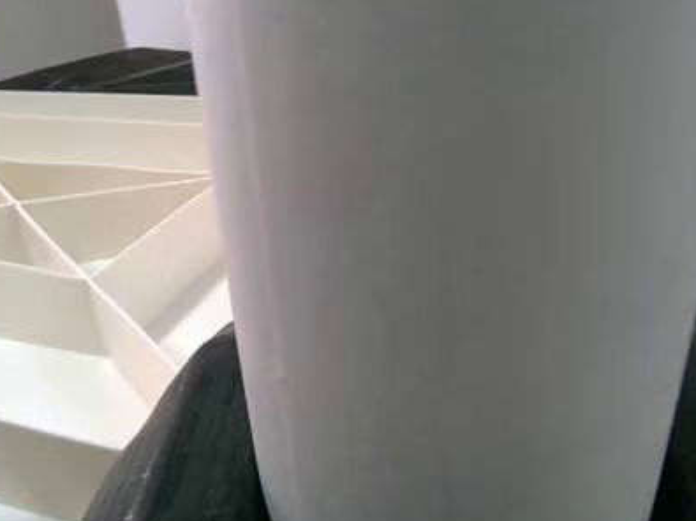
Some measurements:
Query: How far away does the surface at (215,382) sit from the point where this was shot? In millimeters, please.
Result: 68 mm
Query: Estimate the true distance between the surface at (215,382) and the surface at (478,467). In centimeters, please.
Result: 2.7 cm
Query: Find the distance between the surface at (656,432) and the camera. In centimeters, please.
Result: 5.7 cm
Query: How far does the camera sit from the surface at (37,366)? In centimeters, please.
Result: 22.7 cm
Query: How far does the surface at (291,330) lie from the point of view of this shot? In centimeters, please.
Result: 5.4 cm
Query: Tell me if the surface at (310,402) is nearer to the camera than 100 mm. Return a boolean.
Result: True
